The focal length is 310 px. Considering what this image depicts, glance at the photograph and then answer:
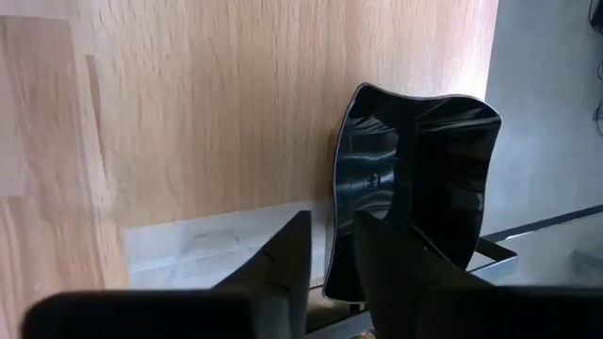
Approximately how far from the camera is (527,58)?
1.711 meters

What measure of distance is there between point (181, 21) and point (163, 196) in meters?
0.062

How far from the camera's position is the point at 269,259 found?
6.9cm

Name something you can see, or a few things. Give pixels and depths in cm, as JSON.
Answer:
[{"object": "glossy black wavy-edged mini plate", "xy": [420, 179], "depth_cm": 15.0}]

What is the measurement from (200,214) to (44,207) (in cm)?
17.9

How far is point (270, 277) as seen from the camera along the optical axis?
61mm

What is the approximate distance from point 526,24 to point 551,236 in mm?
1519

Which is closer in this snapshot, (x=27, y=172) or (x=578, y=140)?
(x=27, y=172)

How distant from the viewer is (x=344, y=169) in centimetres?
13.8

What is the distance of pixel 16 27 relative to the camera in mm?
193

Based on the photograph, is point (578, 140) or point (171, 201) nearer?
point (171, 201)

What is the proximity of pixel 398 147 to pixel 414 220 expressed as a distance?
0.038m

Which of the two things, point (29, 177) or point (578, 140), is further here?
point (578, 140)

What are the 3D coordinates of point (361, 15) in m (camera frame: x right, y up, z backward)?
(0.023, 0.068, -0.134)

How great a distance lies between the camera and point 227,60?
0.372 feet

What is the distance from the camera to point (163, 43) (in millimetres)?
99

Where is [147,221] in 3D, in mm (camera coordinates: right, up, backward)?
(-60, -20, -114)

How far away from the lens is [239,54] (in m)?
0.115
